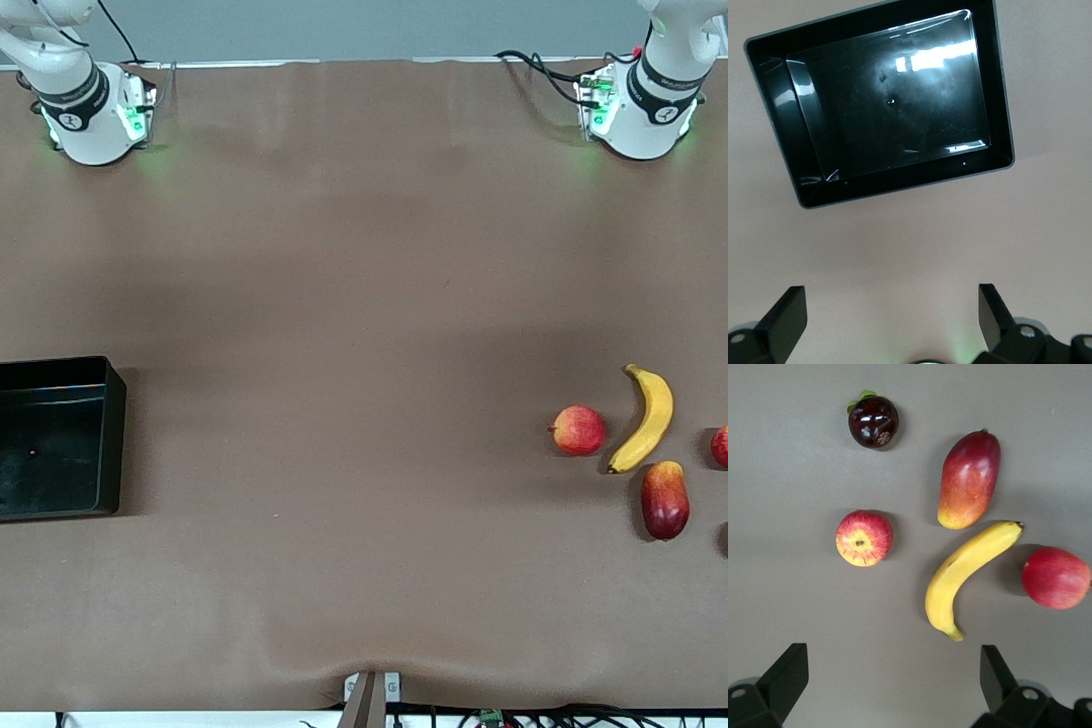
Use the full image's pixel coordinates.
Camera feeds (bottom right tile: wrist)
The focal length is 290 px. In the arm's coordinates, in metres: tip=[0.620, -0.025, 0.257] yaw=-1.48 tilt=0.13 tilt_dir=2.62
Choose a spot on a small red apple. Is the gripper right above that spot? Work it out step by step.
Small red apple: pixel (863, 537)
Where the gripper would land: (919, 556)
Error right in the picture ≈ -0.064 m
Error up in the picture ≈ 0.039 m
Picture right, in the arm's axes = (cos(yaw), sin(yaw)) = (cos(-1.48), sin(-1.48)) = (0.091, -0.996)
Picture up, in the arm's axes = (-sin(yaw), cos(yaw)) = (0.996, 0.091)
Move = error right × picture right + error up × picture up = -0.064 × (0.091, -0.996) + 0.039 × (0.996, 0.091) = (0.033, 0.067) m
New position = tip + move = (0.620, -0.025) + (0.033, 0.067) = (0.653, 0.042) m
Distance to move = √(0.033² + 0.067²) = 0.075 m
Lined up (within 0.02 m)? 0.075 ≥ 0.02, so no
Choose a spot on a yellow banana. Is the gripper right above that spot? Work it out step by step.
Yellow banana: pixel (967, 576)
Where the gripper would land: (919, 556)
Error right in the picture ≈ 0.065 m
Error up in the picture ≈ -0.019 m
Picture right, in the arm's axes = (cos(yaw), sin(yaw)) = (cos(-1.48), sin(-1.48)) = (0.091, -0.996)
Picture up, in the arm's axes = (-sin(yaw), cos(yaw)) = (0.996, 0.091)
Move = error right × picture right + error up × picture up = 0.065 × (0.091, -0.996) + (-0.019) × (0.996, 0.091) = (-0.013, -0.066) m
New position = tip + move = (0.620, -0.025) + (-0.013, -0.066) = (0.607, -0.091) m
Distance to move = √((-0.013)² + (-0.066)²) = 0.067 m
Lined up (within 0.02 m)? 0.067 ≥ 0.02, so no
